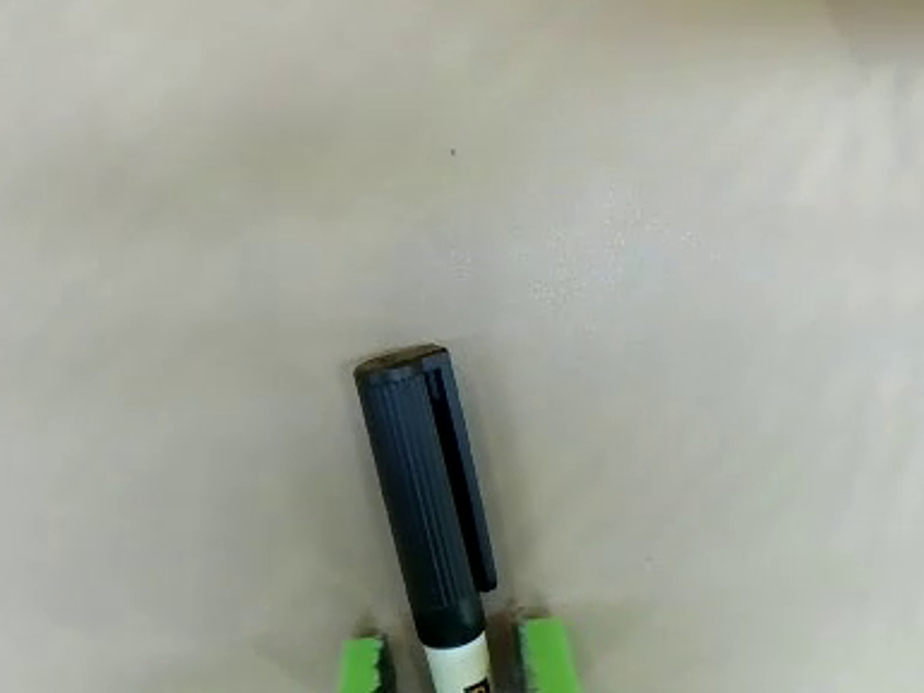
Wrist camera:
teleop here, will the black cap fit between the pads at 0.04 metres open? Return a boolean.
true

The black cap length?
It's 0.052 metres long.

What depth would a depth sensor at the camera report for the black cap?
Close to 0.138 metres.

